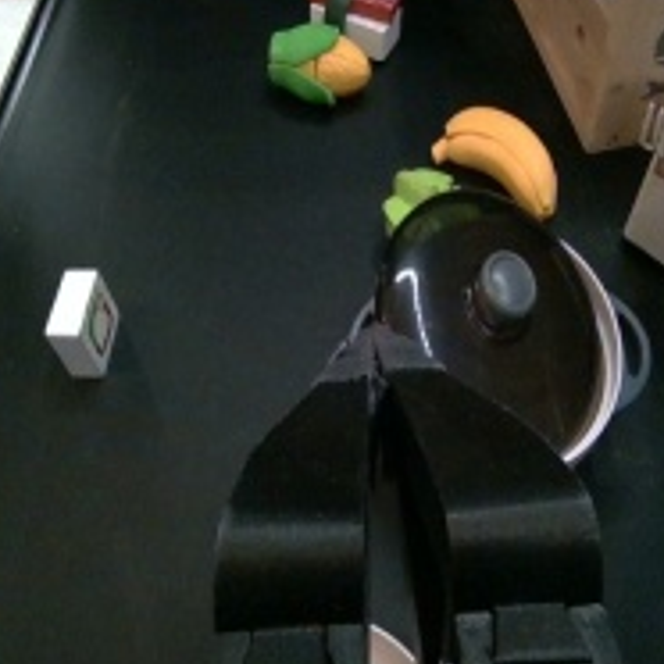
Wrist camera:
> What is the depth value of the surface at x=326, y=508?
5.5 cm
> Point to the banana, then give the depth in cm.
x=494, y=155, 38.7 cm
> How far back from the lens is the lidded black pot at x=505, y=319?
27.3 cm
